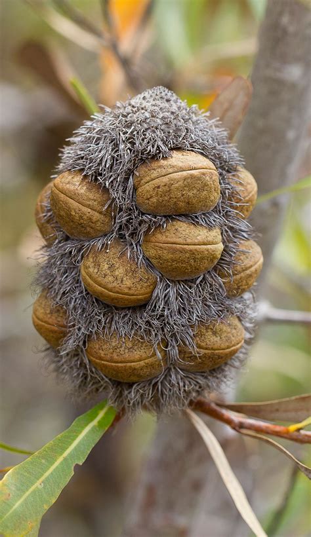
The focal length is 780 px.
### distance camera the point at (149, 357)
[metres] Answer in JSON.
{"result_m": 0.255}

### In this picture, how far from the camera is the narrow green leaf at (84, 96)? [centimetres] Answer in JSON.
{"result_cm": 30.6}

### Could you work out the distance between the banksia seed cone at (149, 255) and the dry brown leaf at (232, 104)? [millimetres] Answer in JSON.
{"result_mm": 77}

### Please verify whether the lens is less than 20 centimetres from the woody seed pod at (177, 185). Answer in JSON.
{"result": false}

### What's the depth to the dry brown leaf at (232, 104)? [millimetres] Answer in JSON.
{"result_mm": 287}

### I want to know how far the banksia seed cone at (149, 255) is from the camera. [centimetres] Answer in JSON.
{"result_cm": 24.6}

